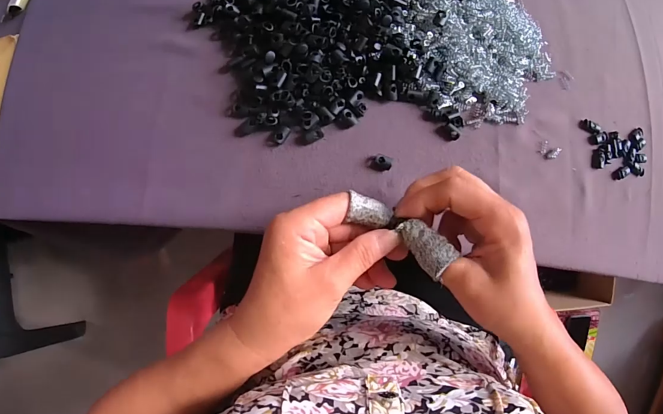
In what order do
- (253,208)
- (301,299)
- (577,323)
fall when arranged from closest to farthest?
1. (301,299)
2. (253,208)
3. (577,323)

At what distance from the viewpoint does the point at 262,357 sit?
0.218 metres

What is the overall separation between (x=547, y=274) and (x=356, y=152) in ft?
2.467

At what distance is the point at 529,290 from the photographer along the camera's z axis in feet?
0.683

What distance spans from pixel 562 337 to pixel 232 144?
30.4 cm

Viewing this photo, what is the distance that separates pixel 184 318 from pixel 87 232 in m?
0.726

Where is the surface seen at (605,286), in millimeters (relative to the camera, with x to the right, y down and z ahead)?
(658, 151, 685)

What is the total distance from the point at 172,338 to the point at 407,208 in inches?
10.50

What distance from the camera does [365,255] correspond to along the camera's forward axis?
0.761 ft

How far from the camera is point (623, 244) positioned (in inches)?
12.20

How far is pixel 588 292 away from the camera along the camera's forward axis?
748 millimetres

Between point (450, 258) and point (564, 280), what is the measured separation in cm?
80.7

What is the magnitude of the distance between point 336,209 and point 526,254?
125mm

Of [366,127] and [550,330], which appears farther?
[366,127]

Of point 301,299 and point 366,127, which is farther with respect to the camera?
point 366,127

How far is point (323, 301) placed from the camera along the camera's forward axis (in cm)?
21.7

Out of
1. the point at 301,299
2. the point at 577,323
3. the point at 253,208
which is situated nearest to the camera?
the point at 301,299

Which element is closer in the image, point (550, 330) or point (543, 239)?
point (550, 330)

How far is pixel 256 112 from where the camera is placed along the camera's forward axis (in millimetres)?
293

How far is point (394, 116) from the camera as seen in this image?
305 millimetres

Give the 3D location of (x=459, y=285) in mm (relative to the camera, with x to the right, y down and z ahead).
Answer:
(80, 47, 215)

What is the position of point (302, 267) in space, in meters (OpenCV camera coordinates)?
(-0.017, 0.036, 0.220)

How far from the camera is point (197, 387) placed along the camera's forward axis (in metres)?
0.222
